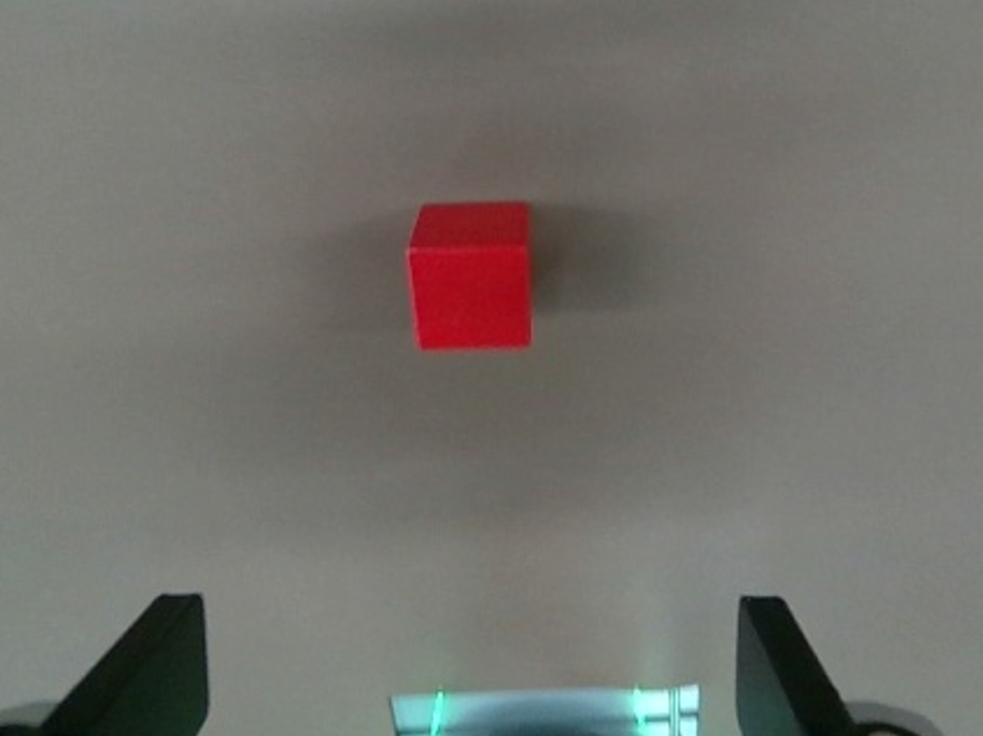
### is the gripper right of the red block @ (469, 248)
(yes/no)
yes

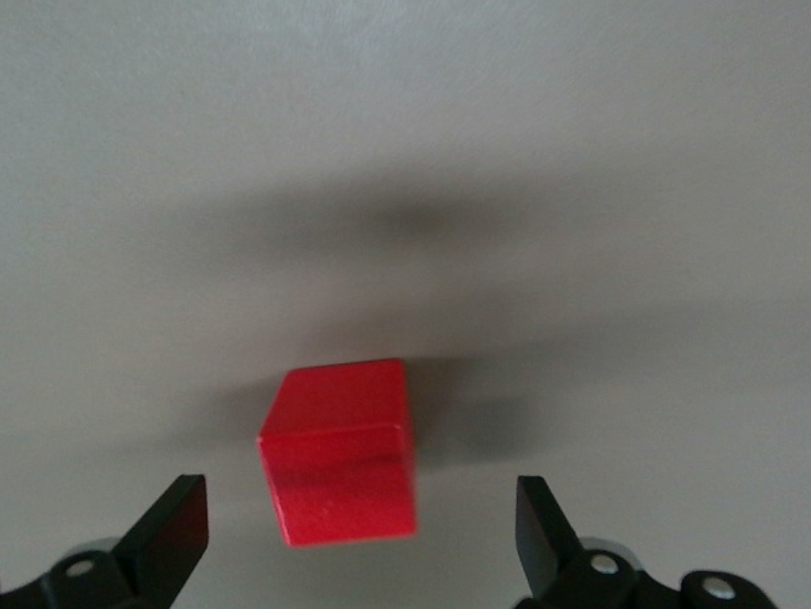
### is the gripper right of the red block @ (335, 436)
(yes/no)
yes

